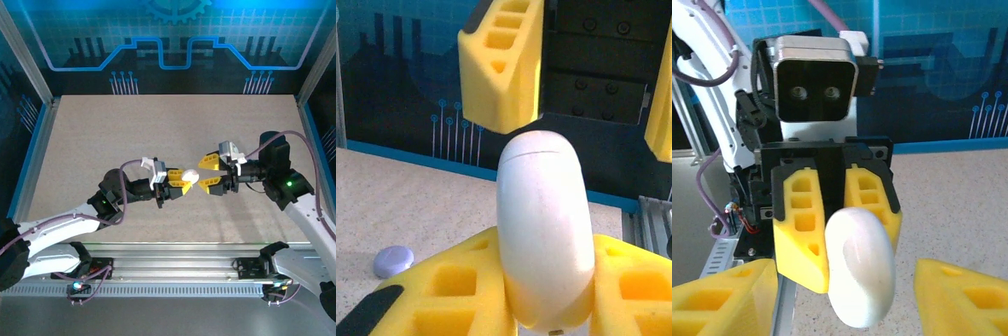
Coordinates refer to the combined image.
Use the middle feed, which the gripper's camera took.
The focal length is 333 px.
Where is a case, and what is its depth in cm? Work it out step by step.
Pixel: (541, 225)
Edge pixels: (498, 238), (591, 227)
Size in pixels = √((591 − 498)² + (238 − 227)²) = 94 px
Physical size ≈ 1.9 cm
Depth = focal length × physical size ÷ size in pixels = 333 × 1.9 ÷ 94 = 6.7 cm
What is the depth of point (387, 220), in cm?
53.8
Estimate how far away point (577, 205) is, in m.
0.067
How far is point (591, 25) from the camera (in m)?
0.156
